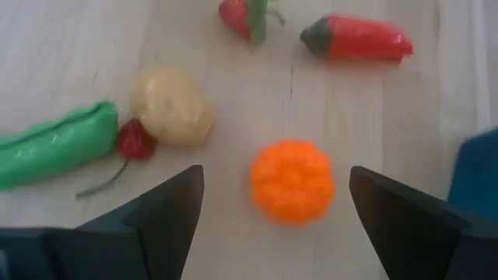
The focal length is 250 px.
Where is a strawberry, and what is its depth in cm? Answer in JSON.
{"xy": [243, 12], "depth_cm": 17.4}
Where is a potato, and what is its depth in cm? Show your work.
Pixel: (173, 110)
Endpoints: (145, 70), (198, 144)
Apparent span = √((198 - 145)² + (144 - 70)²) = 91 px
Physical span ≈ 5.4 cm
Distance = focal length × physical span / apparent span = 250 × 5.4 / 91 = 14.8 cm
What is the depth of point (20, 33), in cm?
17.6
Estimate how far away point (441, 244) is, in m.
0.060
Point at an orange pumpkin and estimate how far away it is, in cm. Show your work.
Pixel: (292, 194)
Endpoints: (283, 141), (299, 224)
Apparent span = √((299 - 283)² + (224 - 141)²) = 85 px
Physical span ≈ 4.9 cm
Distance = focal length × physical span / apparent span = 250 × 4.9 / 85 = 14.4 cm
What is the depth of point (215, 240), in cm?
16.5
